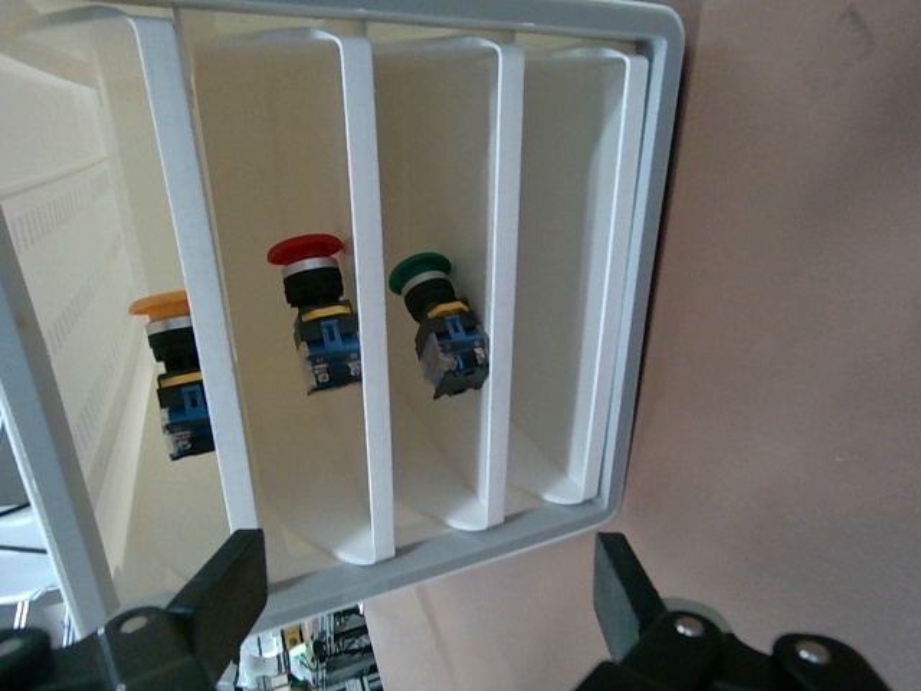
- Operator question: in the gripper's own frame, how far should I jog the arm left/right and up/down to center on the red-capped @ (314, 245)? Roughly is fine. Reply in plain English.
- The sideways and vertical offset from the gripper's axis to the red-capped @ (314, 245) is 3 in to the left and 4 in up.
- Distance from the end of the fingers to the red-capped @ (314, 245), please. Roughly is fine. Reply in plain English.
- The gap between the jaw tips and the red-capped @ (314, 245) is about 7 in.
